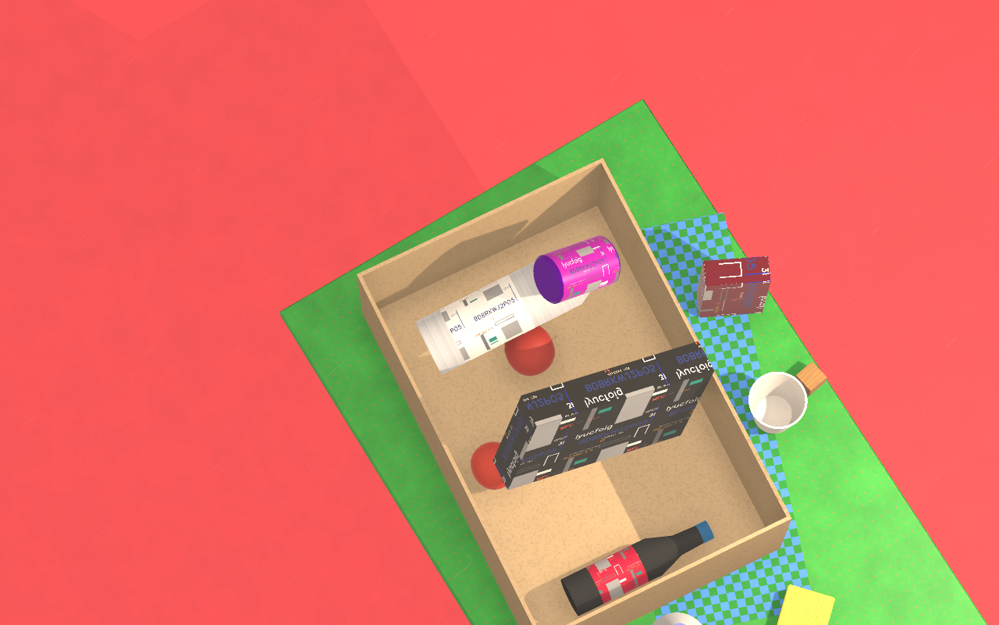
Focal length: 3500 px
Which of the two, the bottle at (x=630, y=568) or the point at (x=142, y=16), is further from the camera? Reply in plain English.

The point at (x=142, y=16) is further away.

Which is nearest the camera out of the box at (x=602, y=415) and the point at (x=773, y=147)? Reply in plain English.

the box at (x=602, y=415)

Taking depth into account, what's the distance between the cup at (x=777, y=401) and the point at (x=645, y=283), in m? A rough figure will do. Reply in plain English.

I'd say 0.3 metres.

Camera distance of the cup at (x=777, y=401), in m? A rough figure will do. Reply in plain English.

About 5.3 metres from the camera.

